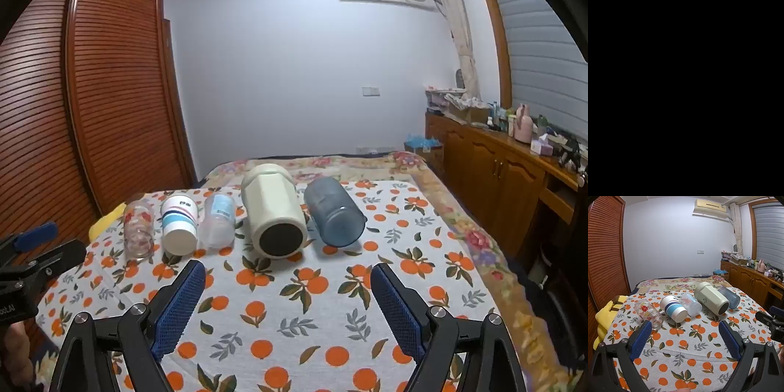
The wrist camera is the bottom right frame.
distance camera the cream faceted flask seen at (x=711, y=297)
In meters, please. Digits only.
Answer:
0.318
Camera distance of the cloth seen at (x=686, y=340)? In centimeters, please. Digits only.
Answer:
23.5
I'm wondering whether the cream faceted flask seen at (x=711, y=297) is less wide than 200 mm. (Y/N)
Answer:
Y
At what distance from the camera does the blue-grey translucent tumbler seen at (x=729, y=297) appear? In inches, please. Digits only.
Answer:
13.7
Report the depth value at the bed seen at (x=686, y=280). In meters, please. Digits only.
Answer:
1.449
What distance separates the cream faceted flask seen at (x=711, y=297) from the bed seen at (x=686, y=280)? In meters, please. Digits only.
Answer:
1.162
